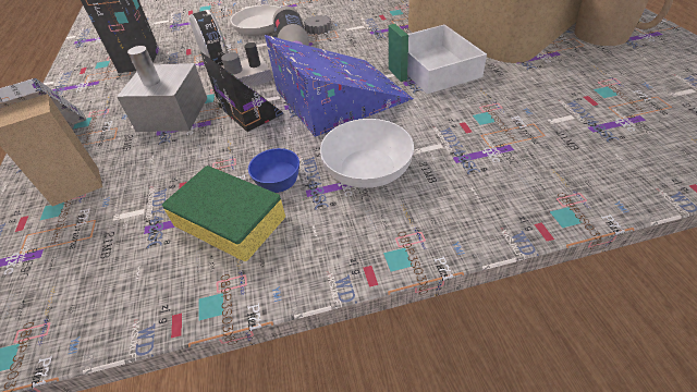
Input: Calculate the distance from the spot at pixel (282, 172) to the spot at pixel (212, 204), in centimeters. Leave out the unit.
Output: 10.0
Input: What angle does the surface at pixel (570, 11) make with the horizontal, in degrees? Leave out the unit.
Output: 90
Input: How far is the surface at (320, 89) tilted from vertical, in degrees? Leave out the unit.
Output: 0
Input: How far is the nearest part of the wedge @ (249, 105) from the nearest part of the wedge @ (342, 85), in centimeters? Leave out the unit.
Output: 1.3
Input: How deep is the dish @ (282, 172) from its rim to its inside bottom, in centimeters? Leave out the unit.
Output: 1.7
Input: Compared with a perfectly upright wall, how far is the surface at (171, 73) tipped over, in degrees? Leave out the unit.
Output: 90
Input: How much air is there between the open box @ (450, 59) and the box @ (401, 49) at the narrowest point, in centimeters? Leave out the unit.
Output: 0.7
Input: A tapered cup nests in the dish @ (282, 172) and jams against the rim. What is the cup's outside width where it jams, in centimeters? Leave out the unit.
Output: 5.7
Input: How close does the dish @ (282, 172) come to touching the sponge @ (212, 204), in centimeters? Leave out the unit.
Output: 1.4
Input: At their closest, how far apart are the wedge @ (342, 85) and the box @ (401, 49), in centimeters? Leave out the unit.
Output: 0.9
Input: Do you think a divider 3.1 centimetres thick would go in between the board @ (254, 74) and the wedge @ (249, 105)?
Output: No.
